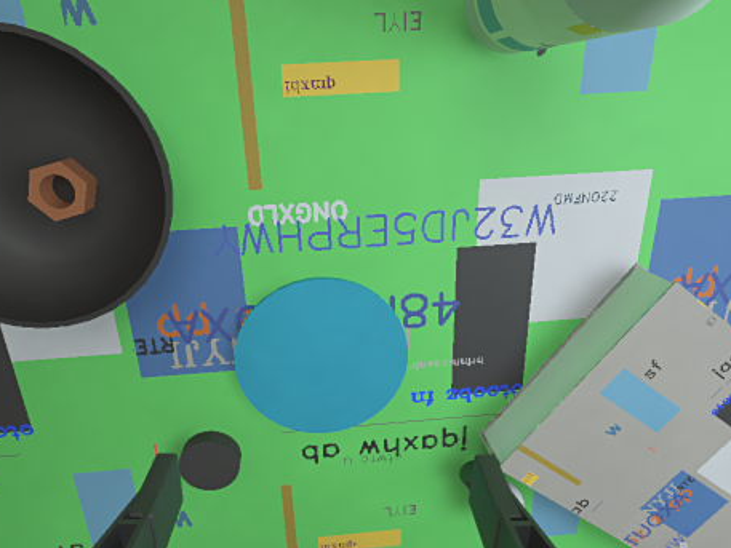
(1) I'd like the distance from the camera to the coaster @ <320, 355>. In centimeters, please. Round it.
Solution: The depth is 29 centimetres.
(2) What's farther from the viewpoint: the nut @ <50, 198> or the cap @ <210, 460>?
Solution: The cap.
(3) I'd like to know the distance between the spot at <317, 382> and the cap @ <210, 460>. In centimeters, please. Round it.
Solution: ~8 centimetres
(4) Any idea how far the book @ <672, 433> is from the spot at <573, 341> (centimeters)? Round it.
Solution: 8 centimetres or so.
